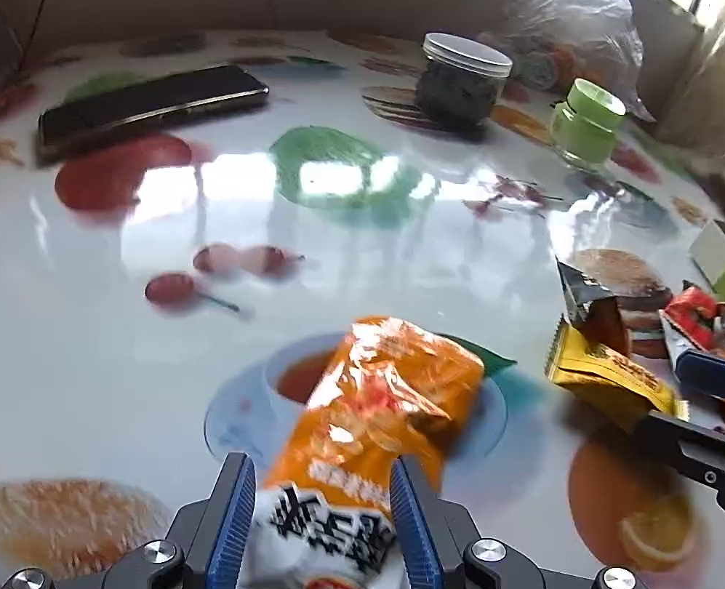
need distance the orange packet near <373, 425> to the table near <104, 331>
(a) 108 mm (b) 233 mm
a
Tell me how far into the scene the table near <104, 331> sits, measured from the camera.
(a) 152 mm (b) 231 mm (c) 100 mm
a
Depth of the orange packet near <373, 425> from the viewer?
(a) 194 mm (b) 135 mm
b
